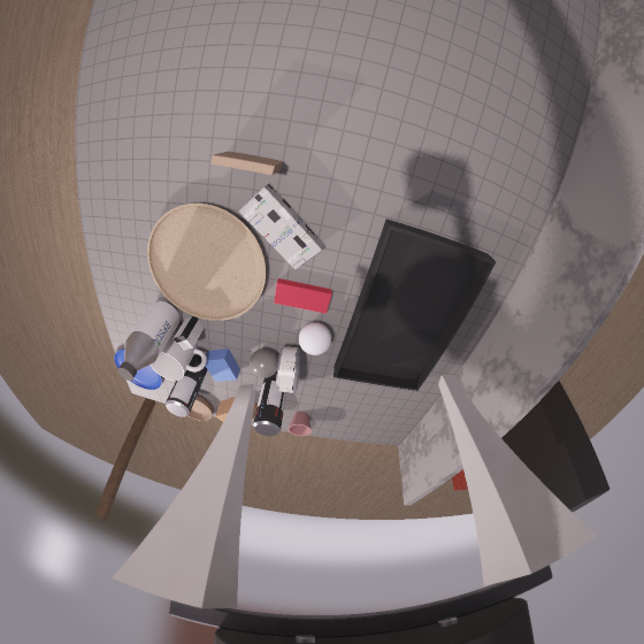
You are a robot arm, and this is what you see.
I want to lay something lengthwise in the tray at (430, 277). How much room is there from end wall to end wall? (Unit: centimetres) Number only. 30.1
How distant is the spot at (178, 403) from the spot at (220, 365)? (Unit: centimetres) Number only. 11.5
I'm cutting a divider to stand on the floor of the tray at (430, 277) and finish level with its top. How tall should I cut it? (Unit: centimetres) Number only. 2.5
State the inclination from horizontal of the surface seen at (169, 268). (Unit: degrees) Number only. 1
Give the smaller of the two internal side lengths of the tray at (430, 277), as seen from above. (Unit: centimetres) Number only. 17.4
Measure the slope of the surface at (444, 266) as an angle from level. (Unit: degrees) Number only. 0
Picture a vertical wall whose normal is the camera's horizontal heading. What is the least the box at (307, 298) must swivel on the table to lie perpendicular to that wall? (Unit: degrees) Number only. 81
